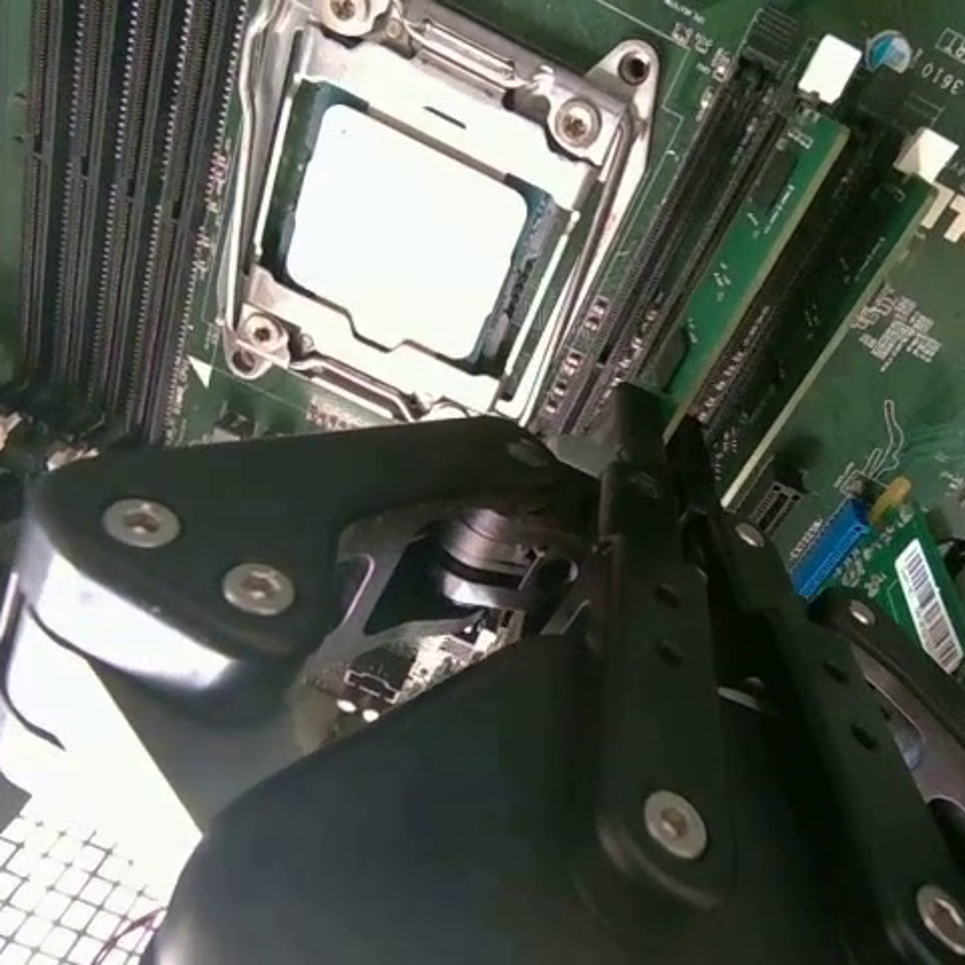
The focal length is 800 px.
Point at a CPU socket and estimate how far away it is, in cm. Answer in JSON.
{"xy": [445, 191], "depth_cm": 15.5}
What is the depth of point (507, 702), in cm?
7.9
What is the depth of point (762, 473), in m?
0.180
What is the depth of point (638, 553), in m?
0.102
